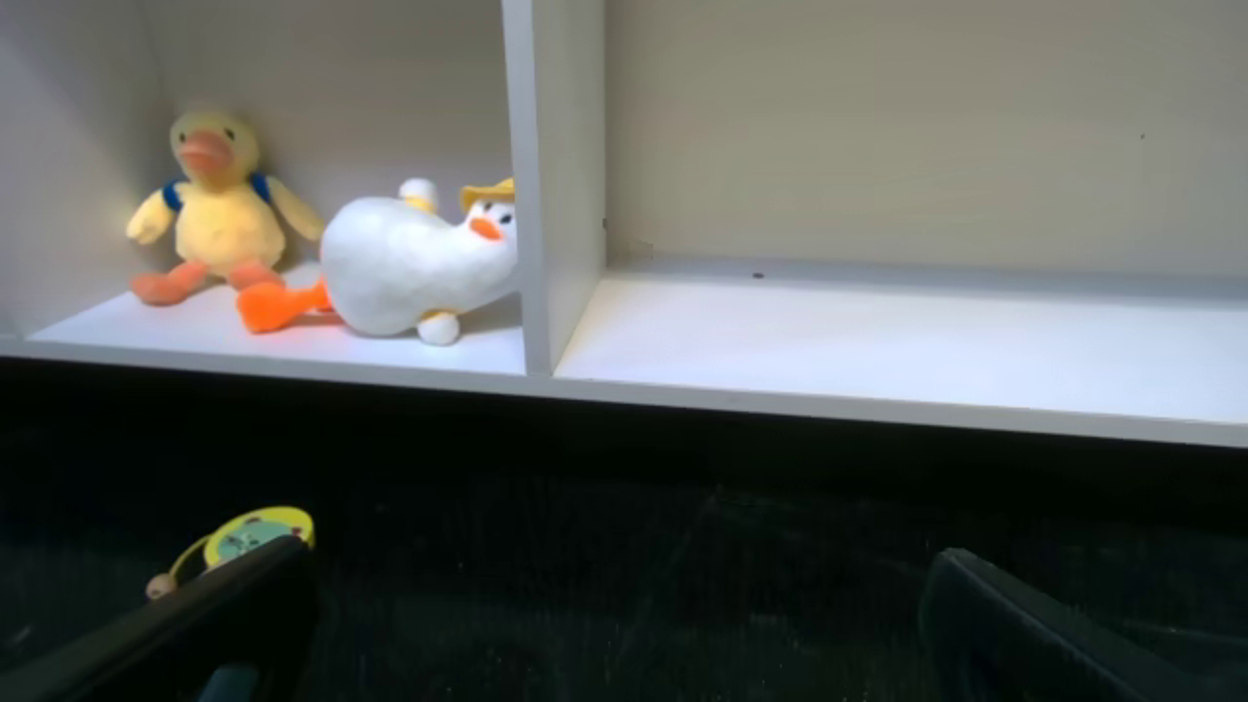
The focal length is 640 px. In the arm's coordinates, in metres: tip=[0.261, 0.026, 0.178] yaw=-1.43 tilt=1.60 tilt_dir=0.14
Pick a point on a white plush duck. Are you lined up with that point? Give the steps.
White plush duck: pixel (414, 270)
Spot straight below the gripper: below the picture
Gap right in the picture ≈ -0.114 m
Gap up in the picture ≈ 0.243 m
Picture right, in the arm's axes = (cos(yaw), sin(yaw)) = (cos(-1.43), sin(-1.43)) = (0.140, -0.990)
Picture up, in the arm's axes = (-sin(yaw), cos(yaw)) = (0.990, 0.140)
Move = gap right * picture right + gap up * picture up = -0.114 * (0.140, -0.990) + 0.243 * (0.990, 0.140) = (0.225, 0.147) m
New position = tip + move = (0.261, 0.026) + (0.225, 0.147) = (0.486, 0.173) m
Distance to move = sqrt(0.225^2 + 0.147^2) = 0.269 m
Lined up (within 0.02 m)? 0.269 >= 0.02, so no
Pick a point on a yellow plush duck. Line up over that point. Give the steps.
Yellow plush duck: pixel (223, 201)
Spot straight below the gripper: below the picture
Gap right in the picture ≈ -0.268 m
Gap up in the picture ≈ 0.339 m
Picture right, in the arm's axes = (cos(yaw), sin(yaw)) = (cos(-1.43), sin(-1.43)) = (0.140, -0.990)
Picture up, in the arm's axes = (-sin(yaw), cos(yaw)) = (0.990, 0.140)
Move = gap right * picture right + gap up * picture up = -0.268 * (0.140, -0.990) + 0.339 * (0.990, 0.140) = (0.298, 0.313) m
New position = tip + move = (0.261, 0.026) + (0.298, 0.313) = (0.559, 0.339) m
Distance to move = sqrt(0.298^2 + 0.313^2) = 0.432 m
Lined up already (within 0.02 m)? 0.432 >= 0.02, so no
